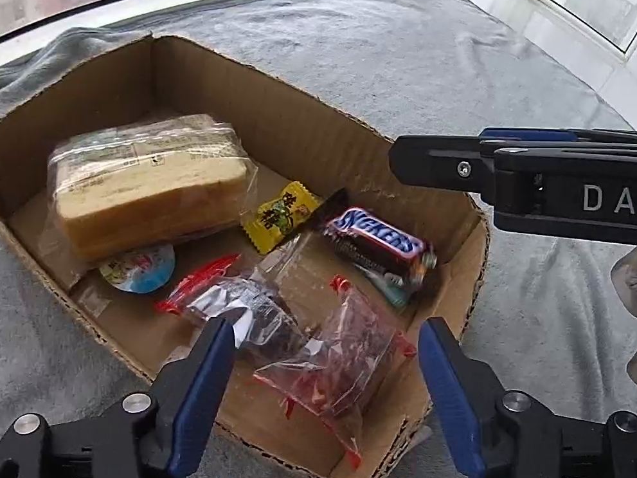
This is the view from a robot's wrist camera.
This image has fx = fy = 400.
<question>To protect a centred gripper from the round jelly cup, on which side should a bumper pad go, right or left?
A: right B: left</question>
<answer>B: left</answer>
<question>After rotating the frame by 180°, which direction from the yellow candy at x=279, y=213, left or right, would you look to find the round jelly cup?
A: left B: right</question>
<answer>B: right</answer>
